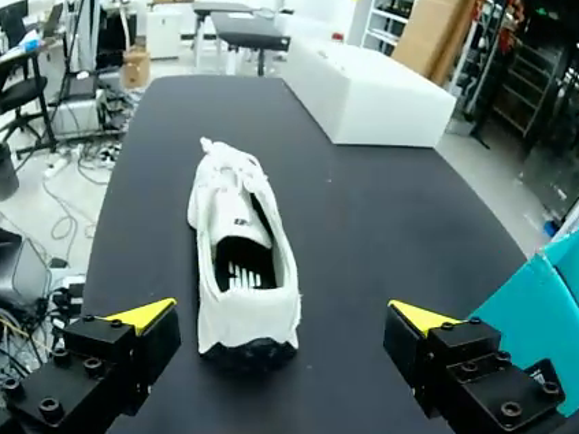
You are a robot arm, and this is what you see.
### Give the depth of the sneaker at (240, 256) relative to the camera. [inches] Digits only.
11.1

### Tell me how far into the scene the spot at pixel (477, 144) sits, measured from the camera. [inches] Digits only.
117.8

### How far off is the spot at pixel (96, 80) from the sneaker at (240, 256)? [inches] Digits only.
75.5

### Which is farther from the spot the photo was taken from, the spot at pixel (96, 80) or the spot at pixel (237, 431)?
spot at pixel (96, 80)

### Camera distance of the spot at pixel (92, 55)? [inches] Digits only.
58.0

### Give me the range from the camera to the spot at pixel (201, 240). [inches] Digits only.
9.6

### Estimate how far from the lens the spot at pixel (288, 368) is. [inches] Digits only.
9.8

